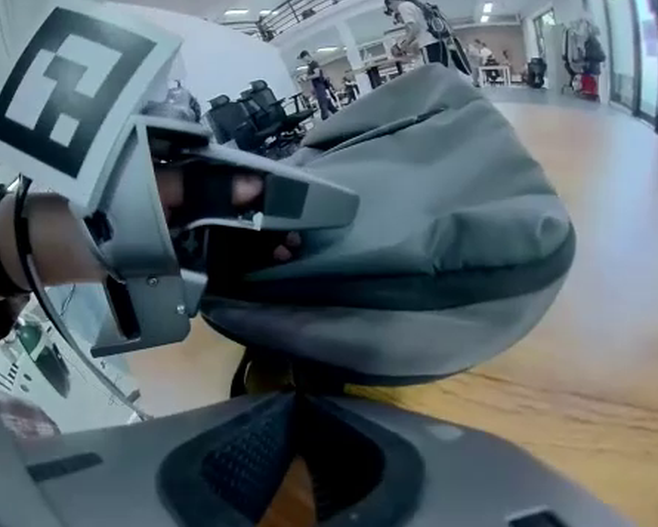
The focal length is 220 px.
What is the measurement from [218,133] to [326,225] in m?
3.414

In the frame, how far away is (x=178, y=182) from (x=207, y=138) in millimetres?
30

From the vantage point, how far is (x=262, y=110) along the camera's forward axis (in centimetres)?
284.9

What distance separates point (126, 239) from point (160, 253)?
21 mm

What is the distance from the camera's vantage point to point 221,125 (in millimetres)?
2550

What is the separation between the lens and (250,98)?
282.0 centimetres

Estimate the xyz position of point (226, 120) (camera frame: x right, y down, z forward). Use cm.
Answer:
(-133.0, -198.3, 259.7)

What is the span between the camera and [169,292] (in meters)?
0.108

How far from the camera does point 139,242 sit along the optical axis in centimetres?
9.4

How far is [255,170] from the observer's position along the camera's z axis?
0.113 m

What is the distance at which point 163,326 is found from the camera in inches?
4.27

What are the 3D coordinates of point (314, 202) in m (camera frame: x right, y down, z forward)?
(-0.009, -0.037, 0.134)

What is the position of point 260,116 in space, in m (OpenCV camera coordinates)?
(-0.924, -2.149, 2.845)

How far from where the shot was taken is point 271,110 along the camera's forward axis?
2.869 m

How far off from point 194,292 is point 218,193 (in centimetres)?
5.9

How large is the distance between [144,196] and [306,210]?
0.092m

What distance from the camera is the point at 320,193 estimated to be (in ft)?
0.441
